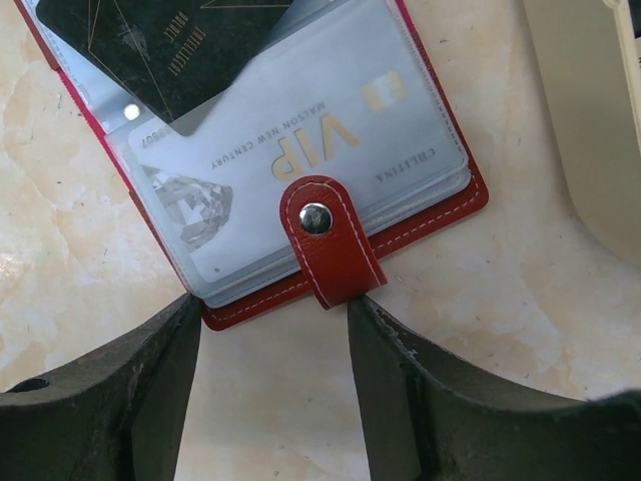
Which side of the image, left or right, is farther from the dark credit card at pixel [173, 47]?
right
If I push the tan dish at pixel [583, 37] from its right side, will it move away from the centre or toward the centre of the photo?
toward the centre
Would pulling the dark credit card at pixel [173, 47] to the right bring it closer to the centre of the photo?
yes
